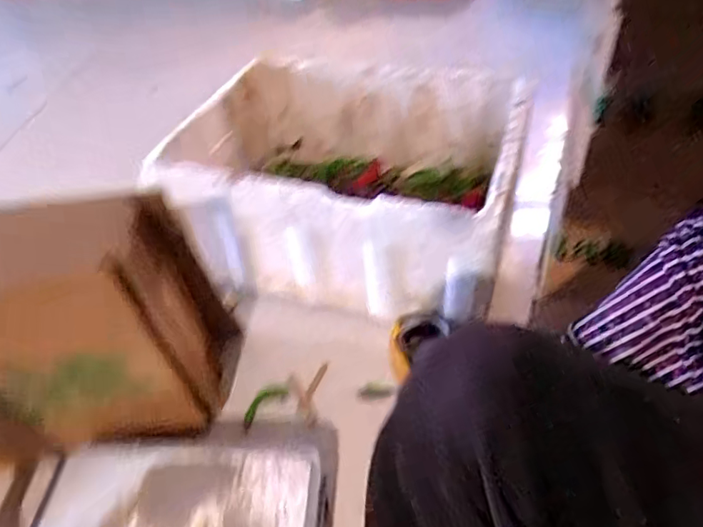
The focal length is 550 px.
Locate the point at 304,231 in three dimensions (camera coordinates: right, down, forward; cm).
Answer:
(-6.4, -4.4, 75.4)

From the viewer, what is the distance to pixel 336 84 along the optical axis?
93.9cm

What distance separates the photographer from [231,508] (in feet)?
2.049

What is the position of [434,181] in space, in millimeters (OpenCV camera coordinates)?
(156, -155, 1032)

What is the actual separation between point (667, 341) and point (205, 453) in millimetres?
523

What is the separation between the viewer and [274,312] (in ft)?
2.844

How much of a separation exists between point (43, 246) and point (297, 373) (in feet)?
1.313

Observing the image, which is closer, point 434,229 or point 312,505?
point 312,505

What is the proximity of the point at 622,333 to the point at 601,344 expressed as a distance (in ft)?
0.061

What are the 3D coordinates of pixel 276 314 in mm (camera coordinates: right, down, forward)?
(-118, 80, 865)

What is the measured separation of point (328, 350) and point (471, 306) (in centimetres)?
22.6

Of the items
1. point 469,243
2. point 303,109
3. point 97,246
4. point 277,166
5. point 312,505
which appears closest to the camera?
point 97,246

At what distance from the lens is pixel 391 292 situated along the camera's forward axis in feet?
2.657

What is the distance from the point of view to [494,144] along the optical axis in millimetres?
1029

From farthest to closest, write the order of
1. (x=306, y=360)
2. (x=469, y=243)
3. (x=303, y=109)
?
(x=303, y=109)
(x=306, y=360)
(x=469, y=243)

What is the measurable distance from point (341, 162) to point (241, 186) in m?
0.327

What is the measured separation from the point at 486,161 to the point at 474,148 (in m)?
0.035

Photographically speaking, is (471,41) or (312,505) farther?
(471,41)

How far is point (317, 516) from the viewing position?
630mm

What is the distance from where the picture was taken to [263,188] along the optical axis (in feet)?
2.430

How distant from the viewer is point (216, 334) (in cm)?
87.4

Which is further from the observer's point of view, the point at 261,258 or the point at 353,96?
the point at 353,96

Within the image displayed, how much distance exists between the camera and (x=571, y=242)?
61.8cm
